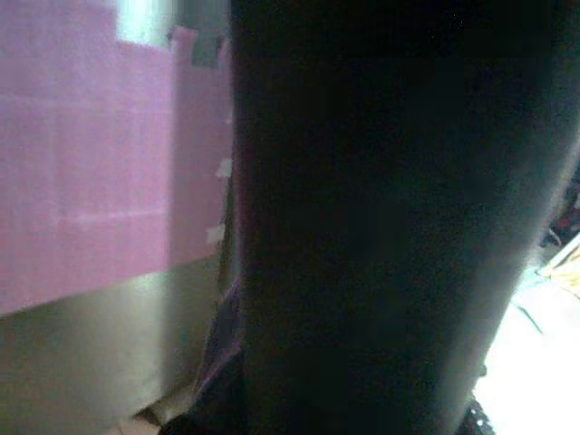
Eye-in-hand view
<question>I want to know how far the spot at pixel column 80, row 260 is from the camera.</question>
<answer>54.3 cm.</answer>
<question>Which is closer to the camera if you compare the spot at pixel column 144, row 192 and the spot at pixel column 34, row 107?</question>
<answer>The spot at pixel column 34, row 107.</answer>
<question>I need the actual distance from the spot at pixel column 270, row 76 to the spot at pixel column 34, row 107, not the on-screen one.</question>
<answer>49.1 cm.</answer>
